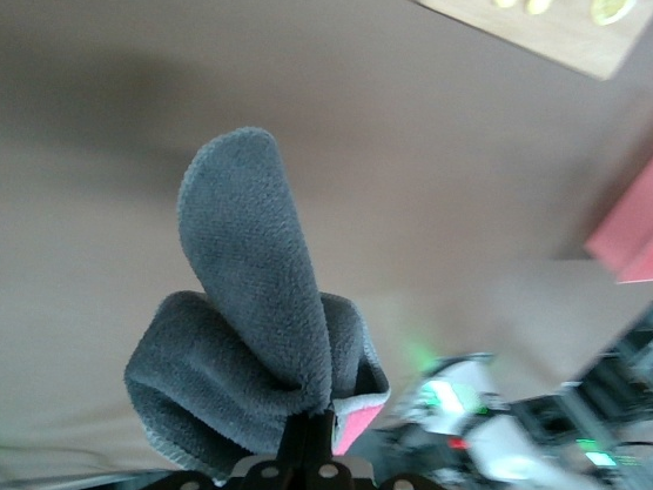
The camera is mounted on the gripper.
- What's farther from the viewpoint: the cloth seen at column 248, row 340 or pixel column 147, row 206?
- pixel column 147, row 206
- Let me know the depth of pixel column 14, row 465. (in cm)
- 68.5 centimetres
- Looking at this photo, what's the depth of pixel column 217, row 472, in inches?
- 6.7 inches
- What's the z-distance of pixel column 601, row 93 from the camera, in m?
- 0.653 metres
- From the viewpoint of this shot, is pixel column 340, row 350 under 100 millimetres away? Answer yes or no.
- no
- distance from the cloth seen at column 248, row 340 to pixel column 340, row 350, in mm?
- 37 millimetres
